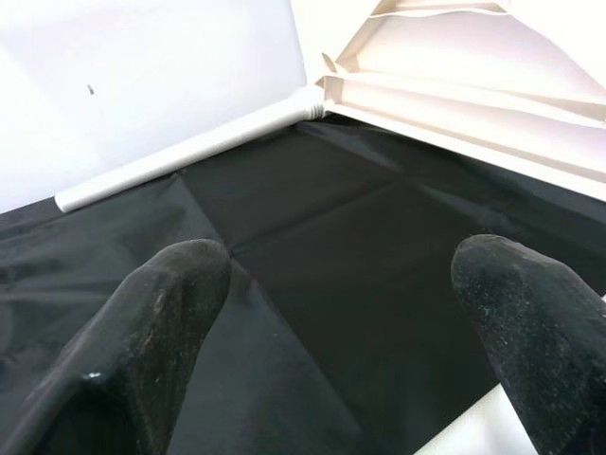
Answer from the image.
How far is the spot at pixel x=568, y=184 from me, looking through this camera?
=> Looks like 30.8 centimeters.
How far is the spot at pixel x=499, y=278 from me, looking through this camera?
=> Looks like 7.9 centimeters.
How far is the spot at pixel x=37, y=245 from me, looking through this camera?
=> Looks like 45.5 centimeters.
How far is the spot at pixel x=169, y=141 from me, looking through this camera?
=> Looks like 61.5 centimeters.
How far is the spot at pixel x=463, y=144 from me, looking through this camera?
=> Looks like 39.2 centimeters.
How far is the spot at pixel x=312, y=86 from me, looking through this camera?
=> Looks like 60.8 centimeters.
